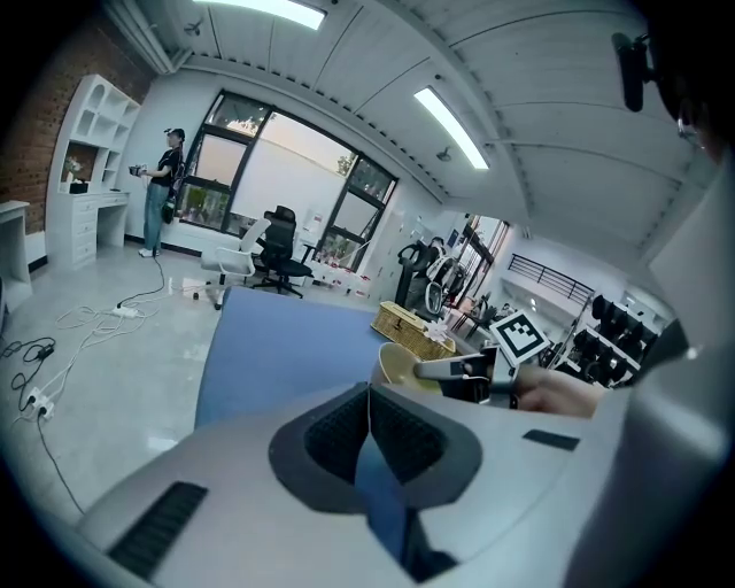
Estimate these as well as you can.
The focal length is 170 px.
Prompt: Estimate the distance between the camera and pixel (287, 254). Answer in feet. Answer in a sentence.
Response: That's 7.5 ft.

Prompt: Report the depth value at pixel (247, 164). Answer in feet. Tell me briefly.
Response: 6.6 ft from the camera.

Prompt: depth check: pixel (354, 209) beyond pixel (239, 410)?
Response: yep

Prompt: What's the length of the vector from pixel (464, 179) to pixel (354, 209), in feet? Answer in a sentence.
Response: My estimate is 7.0 ft.

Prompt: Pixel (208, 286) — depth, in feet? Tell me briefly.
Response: Maybe 4.9 ft.

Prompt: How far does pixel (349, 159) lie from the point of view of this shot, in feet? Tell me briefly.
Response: 8.7 ft.

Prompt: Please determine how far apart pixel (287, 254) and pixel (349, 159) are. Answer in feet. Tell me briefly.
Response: Approximately 6.9 ft.

